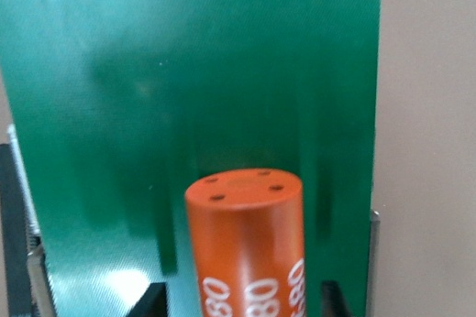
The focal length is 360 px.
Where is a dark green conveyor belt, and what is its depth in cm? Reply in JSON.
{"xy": [202, 76], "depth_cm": 14.2}
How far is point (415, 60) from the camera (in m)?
0.232
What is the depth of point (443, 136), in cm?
25.1
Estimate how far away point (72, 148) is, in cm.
14.0
